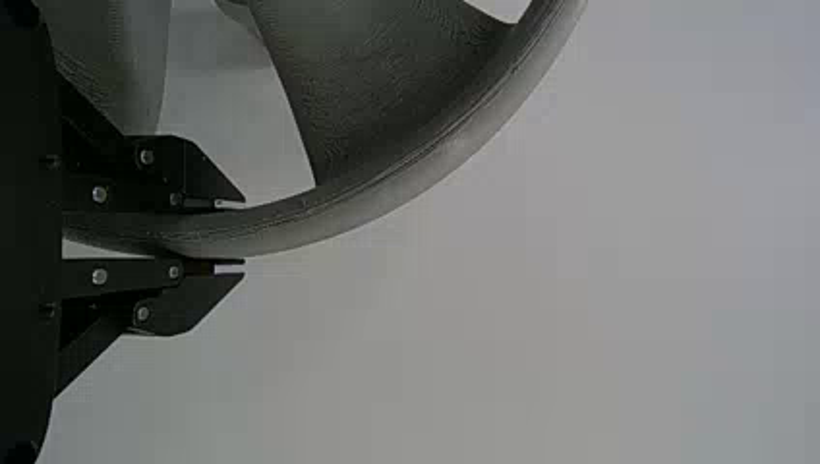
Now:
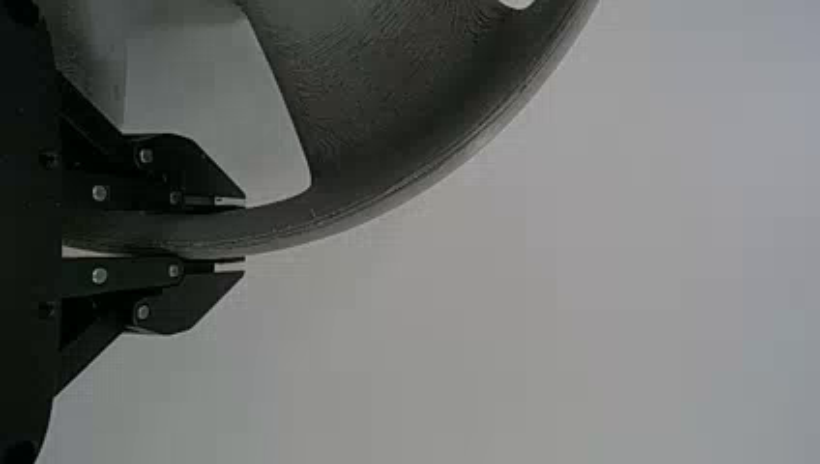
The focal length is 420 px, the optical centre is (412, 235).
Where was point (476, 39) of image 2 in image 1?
moved
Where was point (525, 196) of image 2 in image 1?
[515, 262]
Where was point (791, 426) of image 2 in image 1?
out of view
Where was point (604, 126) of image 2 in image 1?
[585, 204]
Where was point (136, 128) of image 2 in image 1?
hidden
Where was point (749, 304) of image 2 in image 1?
[727, 366]
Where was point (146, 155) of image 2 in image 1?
on the gripper
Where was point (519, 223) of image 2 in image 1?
[510, 285]
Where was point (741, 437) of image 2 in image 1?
out of view
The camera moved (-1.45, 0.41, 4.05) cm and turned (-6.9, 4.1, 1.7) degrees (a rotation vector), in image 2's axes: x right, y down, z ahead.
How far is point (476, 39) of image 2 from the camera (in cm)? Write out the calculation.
In image 1: it moved, so can't triangulate
Estimated depth ≈ 13.4 cm
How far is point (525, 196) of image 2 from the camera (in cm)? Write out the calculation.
In image 1: (515, 262)
Lens distortion: small
With the camera's turn undone = (515, 262) rotated by (6.9, -4.1, -1.7) degrees = (484, 209)
Parallax in x = 484 - 525 = -41 px
Pixels from centre = 484 - 412 = 72 px
Depth = (focal length · move right - pixels from centre · move ahead) / parallax = (420 · (-1.45) - 72 · 4.05) / (-41) = (-609 - 291.6) / (-41) = -900.6 / (-41) = 22.0 cm
